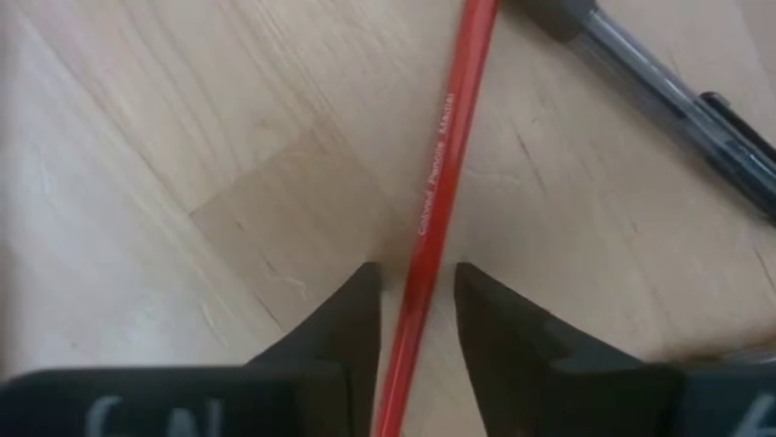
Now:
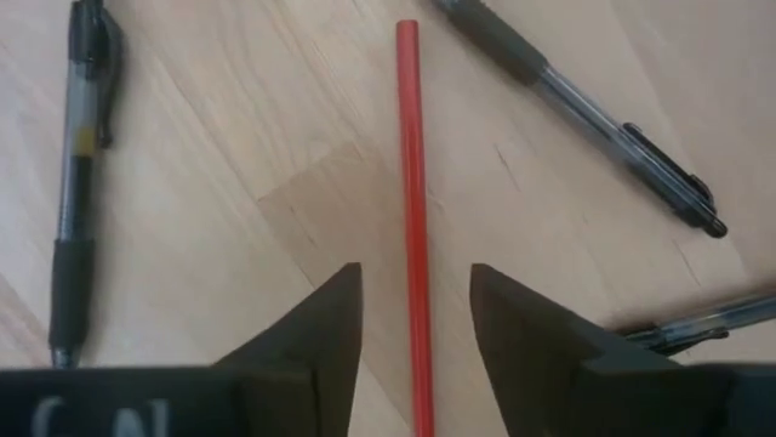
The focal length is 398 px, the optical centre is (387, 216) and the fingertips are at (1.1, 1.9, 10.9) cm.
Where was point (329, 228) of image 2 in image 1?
[291, 248]
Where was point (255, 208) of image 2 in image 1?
[189, 223]
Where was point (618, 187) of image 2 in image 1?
[689, 182]
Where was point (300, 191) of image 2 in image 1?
[246, 199]
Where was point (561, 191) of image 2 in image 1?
[611, 186]
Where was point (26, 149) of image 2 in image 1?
out of view
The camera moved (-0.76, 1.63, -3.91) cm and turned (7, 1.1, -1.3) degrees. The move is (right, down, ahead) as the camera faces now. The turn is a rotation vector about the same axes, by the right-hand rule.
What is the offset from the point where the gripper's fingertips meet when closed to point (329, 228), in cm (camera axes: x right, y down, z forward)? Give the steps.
Match in image 1: (291, 248)
Lens distortion: small
Without the rotation = (291, 248) rotated by (-7, -1.1, 1.3) degrees = (280, 296)
Parallax in y = 296 - 228 = 68 px
Pixels from centre = 296 - 216 = 80 px
Depth = (focal length * move down - pixels from centre * move ahead) / parallax = (398 * 1.63 - 80 * (-3.91)) / 68 = (648.74 - (-312.8)) / 68 = 961.54 / 68 = 14.1 cm
Right of the camera = (x - centre x) * depth / focal length = (329 - 387) * 14.1 / 398 = -2.1 cm
Down from the camera = (y - centre y) * depth / focal length = (228 - 216) * 14.1 / 398 = 0.4 cm
From the fingertips = (right, down, depth) - fingertips = (-2.1, 0.4, 14.1) - (1.1, 1.9, 10.9) = (-3.2, -1.5, 3.2) cm
Is that point where the fingertips would close? no
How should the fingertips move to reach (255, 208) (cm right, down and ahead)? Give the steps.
Match in image 1: (189, 223)
Lens distortion: small
Without the rotation = (189, 223) rotated by (-7, -1.1, 1.3) degrees = (177, 268)
Parallax in x = 177 - 255 = -78 px
Pixels from centre = 177 - 387 = -210 px
Depth = (focal length * move right - pixels from centre * move ahead) / parallax = (398 * (-0.76) - (-210) * (-3.91)) / (-78) = (-302.48 - 821.1) / (-78) = -1123.58 / (-78) = 14.4 cm
Right of the camera = (x - centre x) * depth / focal length = (255 - 387) * 14.4 / 398 = -4.8 cm
Down from the camera = (y - centre y) * depth / focal length = (208 - 216) * 14.4 / 398 = -0.3 cm
From the fingertips = (right, down, depth) - fingertips = (-4.8, -0.3, 14.4) - (1.1, 1.9, 10.9) = (-5.9, -2.2, 3.5) cm
Is that point where the fingertips would close? no
